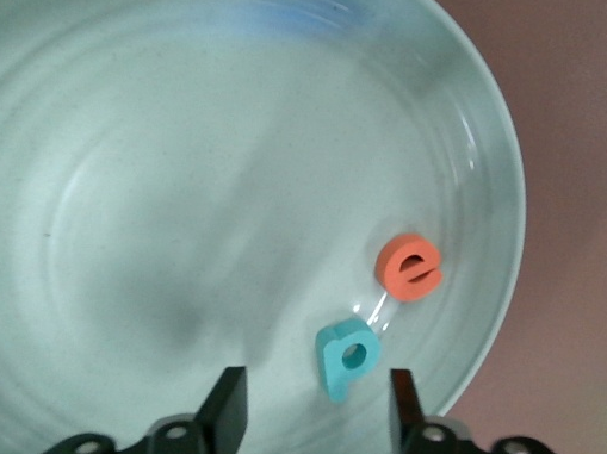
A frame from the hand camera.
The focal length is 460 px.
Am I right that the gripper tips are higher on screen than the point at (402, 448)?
yes
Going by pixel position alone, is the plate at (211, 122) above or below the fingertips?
above
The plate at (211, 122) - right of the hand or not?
no
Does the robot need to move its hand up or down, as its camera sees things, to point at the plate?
up
